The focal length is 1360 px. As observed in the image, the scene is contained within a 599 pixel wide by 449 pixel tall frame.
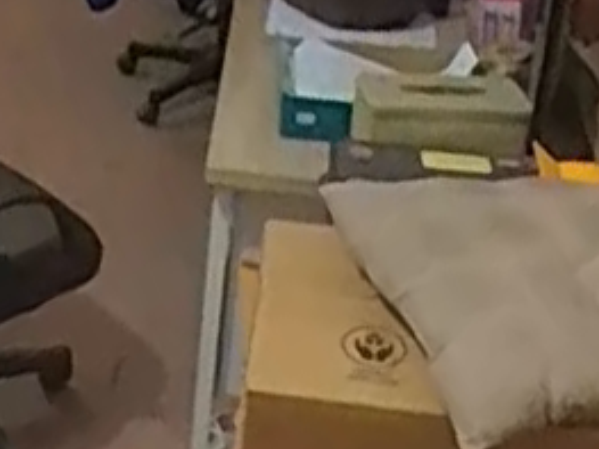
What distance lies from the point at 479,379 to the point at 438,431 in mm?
78

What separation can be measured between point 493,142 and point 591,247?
48.1cm

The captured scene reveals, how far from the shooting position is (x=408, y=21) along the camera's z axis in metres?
2.409

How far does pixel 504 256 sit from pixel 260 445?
0.289 m

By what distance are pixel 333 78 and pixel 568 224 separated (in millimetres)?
721

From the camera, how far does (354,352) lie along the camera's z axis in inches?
48.63

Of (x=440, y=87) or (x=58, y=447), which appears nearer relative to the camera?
(x=440, y=87)

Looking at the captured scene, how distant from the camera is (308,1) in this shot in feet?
7.742

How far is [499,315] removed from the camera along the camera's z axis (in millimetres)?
1243

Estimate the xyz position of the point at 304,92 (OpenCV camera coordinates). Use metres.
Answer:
(0.006, -0.188, 1.962)

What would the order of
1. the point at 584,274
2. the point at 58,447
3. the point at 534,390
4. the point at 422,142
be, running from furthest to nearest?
the point at 58,447 > the point at 422,142 > the point at 584,274 > the point at 534,390

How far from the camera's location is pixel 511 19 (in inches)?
85.18

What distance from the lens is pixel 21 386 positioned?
2497 millimetres

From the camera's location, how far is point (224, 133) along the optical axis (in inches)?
73.98

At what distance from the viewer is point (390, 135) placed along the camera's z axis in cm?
174.2

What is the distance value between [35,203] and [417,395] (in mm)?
927

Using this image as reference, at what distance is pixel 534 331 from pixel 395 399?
138 mm

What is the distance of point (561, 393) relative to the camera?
115.9 centimetres

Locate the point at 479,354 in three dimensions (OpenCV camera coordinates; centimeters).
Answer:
(15.6, 11.3, 119.6)

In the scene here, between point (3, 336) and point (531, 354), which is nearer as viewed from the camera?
point (531, 354)

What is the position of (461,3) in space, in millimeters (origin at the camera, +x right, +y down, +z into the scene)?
(276, -379, 2397)

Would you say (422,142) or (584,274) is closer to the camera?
(584,274)

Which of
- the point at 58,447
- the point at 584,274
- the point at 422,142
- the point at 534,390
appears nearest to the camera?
the point at 534,390
